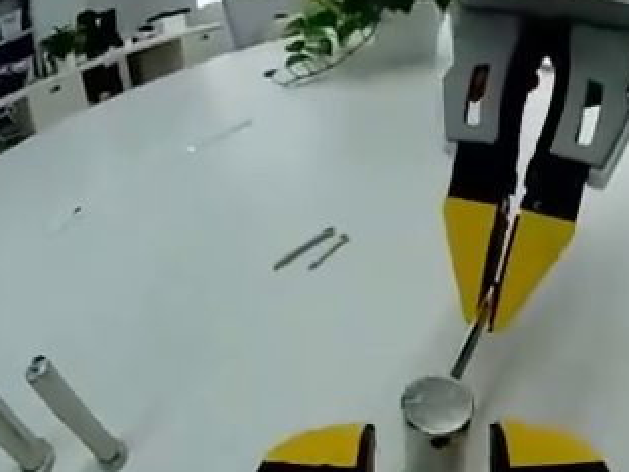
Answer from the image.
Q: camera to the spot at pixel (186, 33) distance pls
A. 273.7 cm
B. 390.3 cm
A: A. 273.7 cm
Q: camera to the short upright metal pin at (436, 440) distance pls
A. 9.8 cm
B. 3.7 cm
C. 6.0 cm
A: A. 9.8 cm
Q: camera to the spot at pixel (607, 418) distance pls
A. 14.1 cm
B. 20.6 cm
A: A. 14.1 cm
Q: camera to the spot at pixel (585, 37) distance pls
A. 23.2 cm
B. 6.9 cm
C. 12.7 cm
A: C. 12.7 cm
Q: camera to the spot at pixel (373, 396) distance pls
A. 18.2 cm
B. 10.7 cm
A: A. 18.2 cm
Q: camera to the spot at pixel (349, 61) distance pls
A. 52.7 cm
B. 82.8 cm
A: B. 82.8 cm
